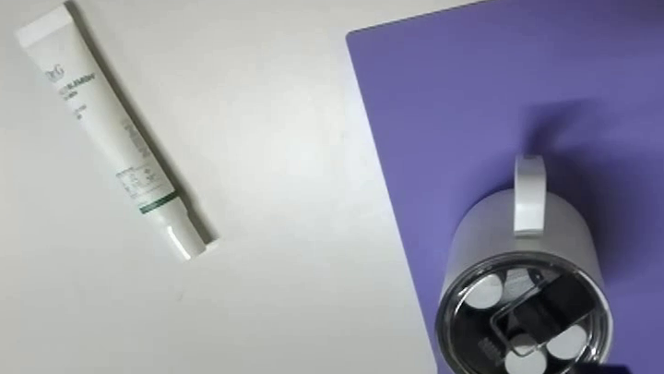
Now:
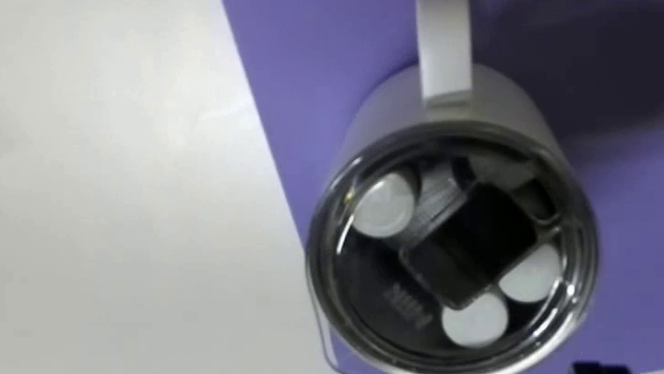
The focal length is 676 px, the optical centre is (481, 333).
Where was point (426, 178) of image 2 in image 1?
[510, 274]
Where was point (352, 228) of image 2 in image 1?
[463, 303]
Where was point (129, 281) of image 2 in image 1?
[302, 321]
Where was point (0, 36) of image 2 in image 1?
[240, 169]
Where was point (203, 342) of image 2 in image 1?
[347, 363]
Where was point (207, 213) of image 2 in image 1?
[358, 278]
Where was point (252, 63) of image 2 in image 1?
[395, 184]
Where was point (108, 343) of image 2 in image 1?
[283, 362]
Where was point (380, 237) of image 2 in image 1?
[480, 308]
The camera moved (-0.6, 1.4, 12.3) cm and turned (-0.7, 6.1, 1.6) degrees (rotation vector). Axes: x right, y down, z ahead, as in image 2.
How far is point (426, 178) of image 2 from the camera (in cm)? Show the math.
In image 1: (510, 274)
Lens distortion: small
Without the rotation = (510, 274) rotated by (0.7, -6.1, -1.6) degrees = (436, 266)
Disparity in y = 266 - 178 = 88 px
Pixels from centre = 266 - 333 = -67 px
Depth = (focal length · move down - pixels from centre · move ahead) / disparity = (676 · 1.4 - (-67) · 12.3) / 88 = (946.4 - (-824.1)) / 88 = 1770.5 / 88 = 20.1 cm
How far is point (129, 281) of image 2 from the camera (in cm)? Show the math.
In image 1: (302, 321)
Lens distortion: small
Without the rotation = (302, 321) rotated by (0.7, -6.1, -1.6) degrees = (222, 318)
Disparity in x = 222 - 129 = 93 px
Pixels from centre = 222 - 481 = -259 px
Depth = (focal length · move right - pixels from centre · move ahead) / disparity = (676 · (-0.6) - (-259) · 12.3) / 93 = (-405.6 - (-3185.7)) / 93 = 2780.1 / 93 = 29.9 cm
